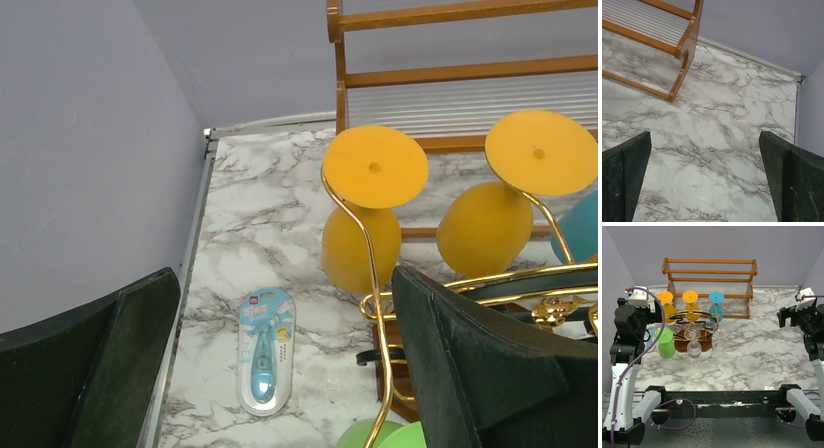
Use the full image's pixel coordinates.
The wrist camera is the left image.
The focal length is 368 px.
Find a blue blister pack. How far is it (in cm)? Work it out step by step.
Pixel: (266, 350)
Opposite edges: (263, 416), (267, 288)
Apparent size = sqrt((267 - 263)^2 + (416 - 288)^2) = 128 px
Actual size ≈ 16.8 cm
Depth = focal length * actual size / apparent size = 368 * 16.8 / 128 = 48.3 cm
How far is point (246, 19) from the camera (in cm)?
55.7
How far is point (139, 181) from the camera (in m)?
0.516
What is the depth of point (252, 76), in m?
0.646
